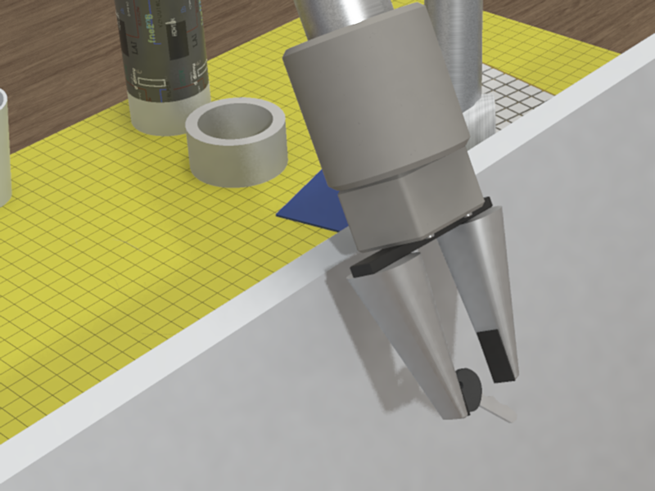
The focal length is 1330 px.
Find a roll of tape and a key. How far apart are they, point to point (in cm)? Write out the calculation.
Roll of tape: pixel (237, 155), depth ≈ 128.9 cm
Key: pixel (478, 398), depth ≈ 66.8 cm
Difference across the image ≈ 23.3 cm
Depth difference = 128.9 − 66.8 = 62.1 cm
Distance = √(difference across the image² + depth difference²) = √(23.3² + 62.1²) = 66.3 cm
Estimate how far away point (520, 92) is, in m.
1.416
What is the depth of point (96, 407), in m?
0.595
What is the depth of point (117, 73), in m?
3.318
